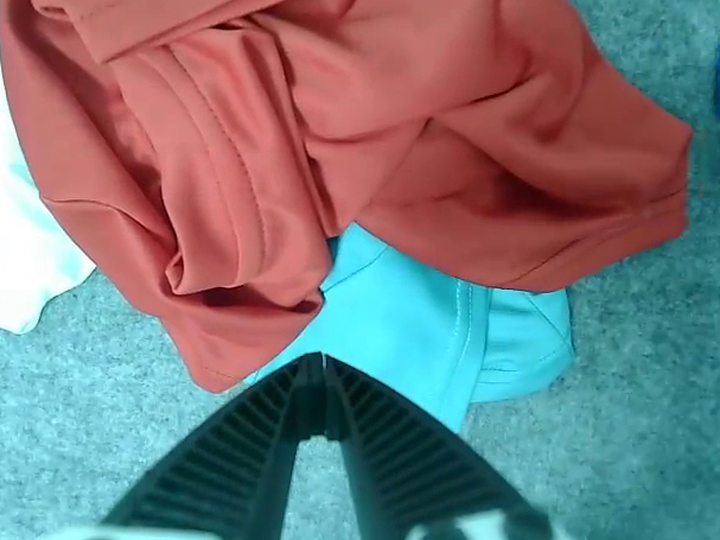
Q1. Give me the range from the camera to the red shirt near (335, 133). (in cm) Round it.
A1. 16 cm

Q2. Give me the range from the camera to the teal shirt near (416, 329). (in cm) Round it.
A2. 21 cm

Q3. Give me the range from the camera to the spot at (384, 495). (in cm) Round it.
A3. 9 cm

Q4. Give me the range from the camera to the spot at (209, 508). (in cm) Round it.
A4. 8 cm

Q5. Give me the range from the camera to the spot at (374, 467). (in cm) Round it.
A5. 9 cm

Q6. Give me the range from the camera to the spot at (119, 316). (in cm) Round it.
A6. 26 cm

